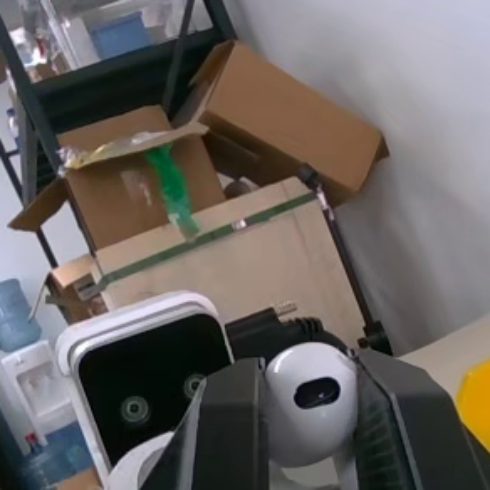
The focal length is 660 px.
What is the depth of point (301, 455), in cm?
9.3
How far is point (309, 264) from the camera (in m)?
1.288
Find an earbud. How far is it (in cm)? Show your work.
Position in the image: (309, 378)
Edge pixels: (310, 343), (310, 463)
Size in the image = 463 - 343 = 120 px
Physical size ≈ 1.7 cm
Depth = focal length * physical size / size in the image = 660 * 1.7 / 120 = 9.3 cm
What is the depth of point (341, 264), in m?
1.253
